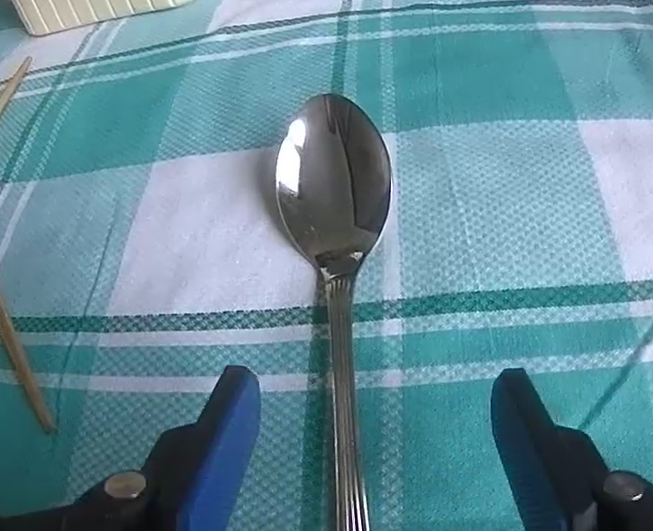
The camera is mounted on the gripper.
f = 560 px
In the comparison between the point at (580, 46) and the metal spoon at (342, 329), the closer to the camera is the metal spoon at (342, 329).
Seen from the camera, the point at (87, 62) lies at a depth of 29.7 cm.
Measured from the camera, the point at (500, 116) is 20.9 cm away.
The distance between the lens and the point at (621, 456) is 13.0 cm.
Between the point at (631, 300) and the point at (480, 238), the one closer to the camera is the point at (631, 300).
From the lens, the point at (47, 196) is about 23.5 cm away.
